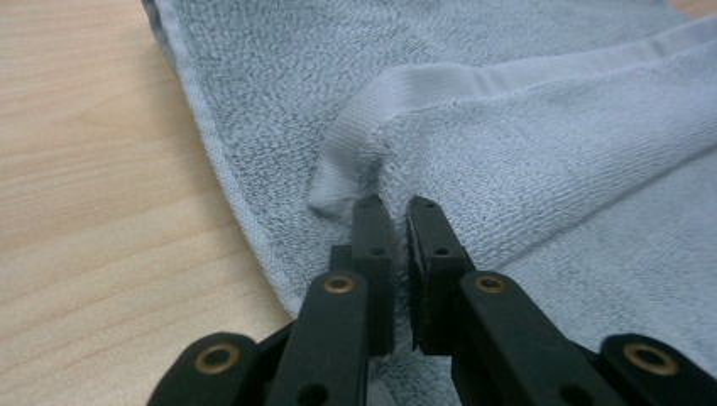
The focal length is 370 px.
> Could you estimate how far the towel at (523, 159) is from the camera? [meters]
Approx. 0.137 m
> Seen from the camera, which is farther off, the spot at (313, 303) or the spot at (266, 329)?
The spot at (266, 329)
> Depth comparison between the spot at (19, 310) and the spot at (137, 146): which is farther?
The spot at (137, 146)
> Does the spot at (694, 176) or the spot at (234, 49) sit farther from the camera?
The spot at (694, 176)
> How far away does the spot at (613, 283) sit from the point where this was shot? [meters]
Approx. 0.122 m
